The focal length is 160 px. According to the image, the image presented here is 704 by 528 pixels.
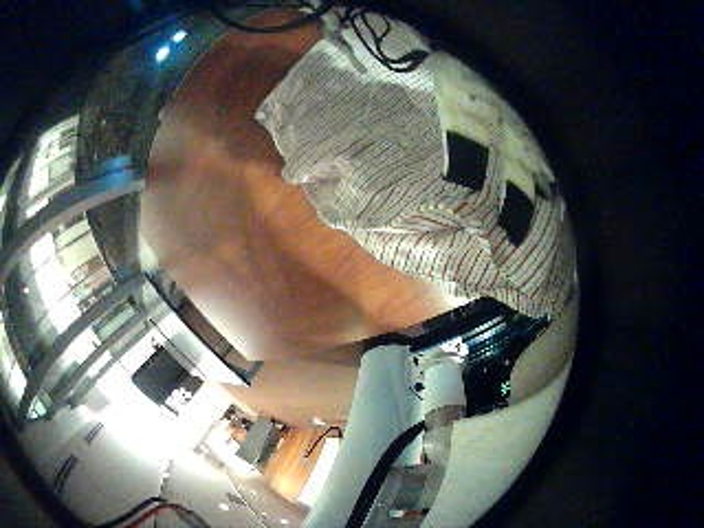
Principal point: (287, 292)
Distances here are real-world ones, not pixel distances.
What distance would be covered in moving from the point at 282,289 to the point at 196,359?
39.44 inches

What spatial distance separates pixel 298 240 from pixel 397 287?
155mm

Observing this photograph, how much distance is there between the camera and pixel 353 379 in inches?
62.41

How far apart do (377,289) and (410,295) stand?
0.05 meters

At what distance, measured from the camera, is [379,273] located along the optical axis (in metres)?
0.20

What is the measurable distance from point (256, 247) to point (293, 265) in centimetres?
7.1

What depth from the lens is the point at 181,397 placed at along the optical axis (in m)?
4.39

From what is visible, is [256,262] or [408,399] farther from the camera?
[408,399]

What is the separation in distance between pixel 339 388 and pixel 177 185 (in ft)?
7.37

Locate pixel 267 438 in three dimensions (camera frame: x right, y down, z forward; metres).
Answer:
(-0.612, 4.594, 4.045)

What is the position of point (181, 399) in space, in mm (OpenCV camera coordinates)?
(-3591, 3647, 4365)

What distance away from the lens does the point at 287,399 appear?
106.50 inches

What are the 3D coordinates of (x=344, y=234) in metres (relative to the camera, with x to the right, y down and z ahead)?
(0.073, -0.075, 0.197)

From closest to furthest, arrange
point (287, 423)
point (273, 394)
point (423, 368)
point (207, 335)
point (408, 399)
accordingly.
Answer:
point (423, 368), point (408, 399), point (207, 335), point (273, 394), point (287, 423)

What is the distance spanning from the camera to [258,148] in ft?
0.57

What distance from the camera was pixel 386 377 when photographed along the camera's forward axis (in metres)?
0.86

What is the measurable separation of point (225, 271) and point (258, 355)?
288 mm

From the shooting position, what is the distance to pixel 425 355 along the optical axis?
28.0 cm

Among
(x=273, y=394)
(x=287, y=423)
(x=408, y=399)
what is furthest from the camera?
(x=287, y=423)

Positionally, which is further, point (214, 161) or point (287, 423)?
point (287, 423)

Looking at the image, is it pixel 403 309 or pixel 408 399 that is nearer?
pixel 403 309

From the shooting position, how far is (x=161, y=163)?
0.24 m

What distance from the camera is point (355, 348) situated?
4.306 feet
